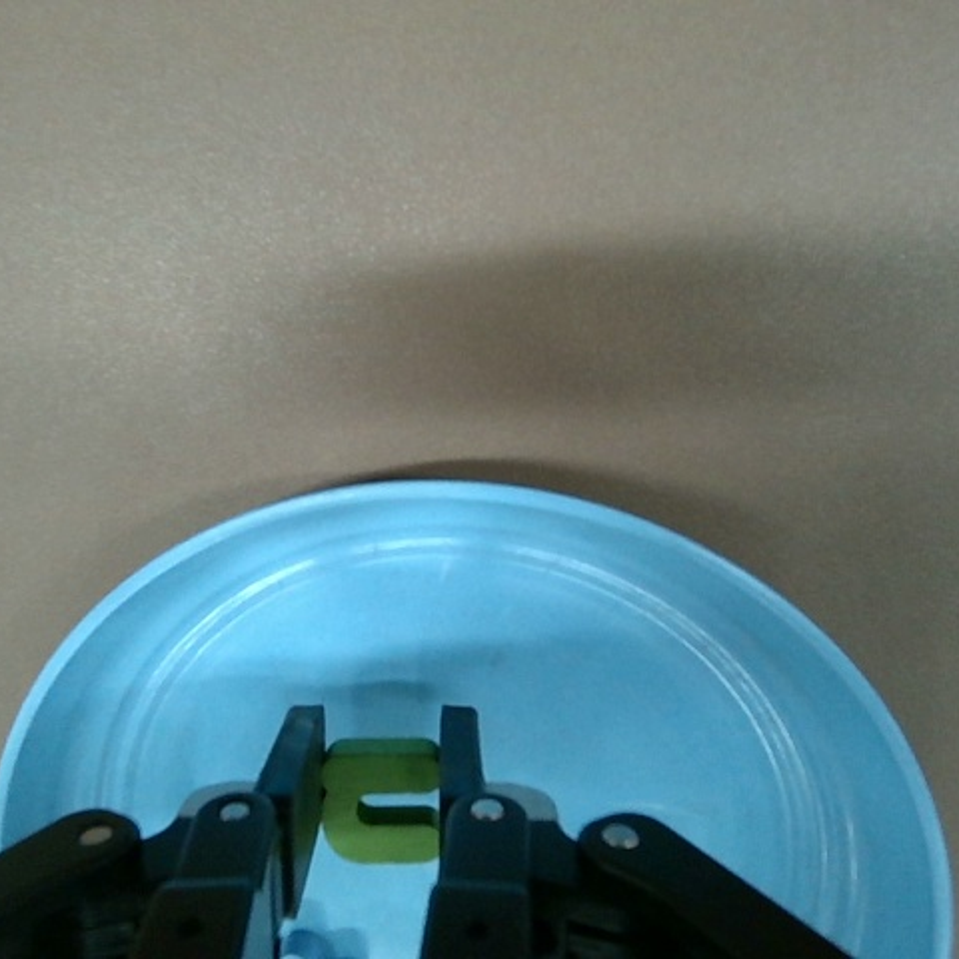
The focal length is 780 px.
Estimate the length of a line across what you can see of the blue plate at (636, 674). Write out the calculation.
Physical size ≈ 16.3 cm
Edge pixels: (63, 646), (910, 749)
Size in pixels = sqrt((910 - 63)^2 + (749 - 646)^2) = 853 px
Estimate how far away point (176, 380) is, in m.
0.166
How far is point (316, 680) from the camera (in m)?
0.174
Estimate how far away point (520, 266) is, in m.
0.154
